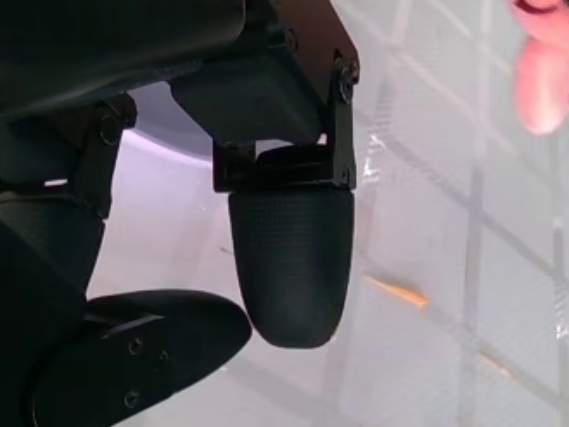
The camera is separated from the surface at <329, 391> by 30.7 cm.
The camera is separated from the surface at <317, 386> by 30.4 cm.
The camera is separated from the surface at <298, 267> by 13.6 cm.
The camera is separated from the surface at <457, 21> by 56.0 cm.
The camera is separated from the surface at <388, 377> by 33.5 cm.
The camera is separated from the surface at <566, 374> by 44.5 cm.
